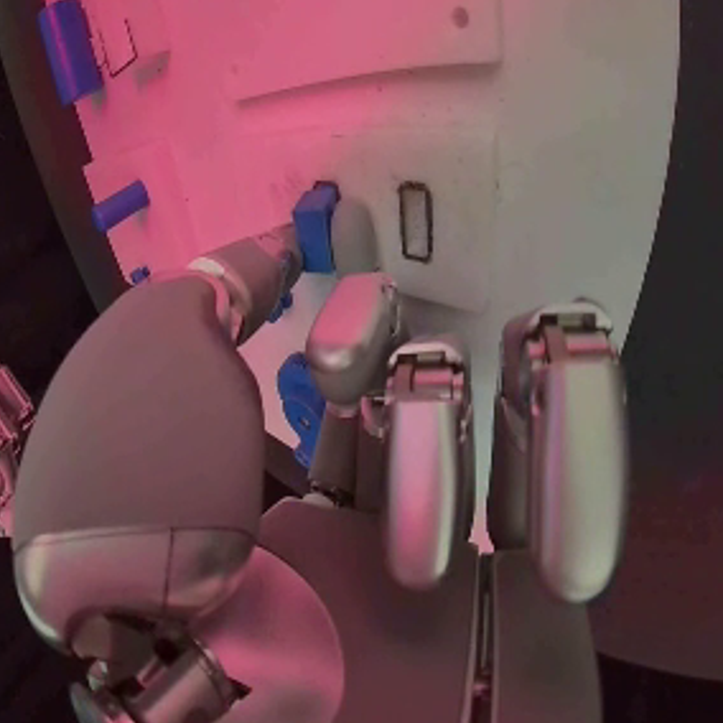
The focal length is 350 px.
**How far off is point (423, 304) from whoever took this picture? No need to be exact.**
About 149 mm

**Please report the distance between the lens and point (319, 70). No need to be exact.**
About 103 mm

**What depth would a depth sensor at the camera report for point (436, 148)? No need to be exact.**
About 108 mm

**Please report the distance between the lens and point (232, 230). No need to be exact.**
About 176 mm

**How far does point (540, 42) lie from the point of view of this shot? No need to be exact.**
About 77 mm

**please estimate depth for point (92, 98)
No need to be exact.**
About 176 mm

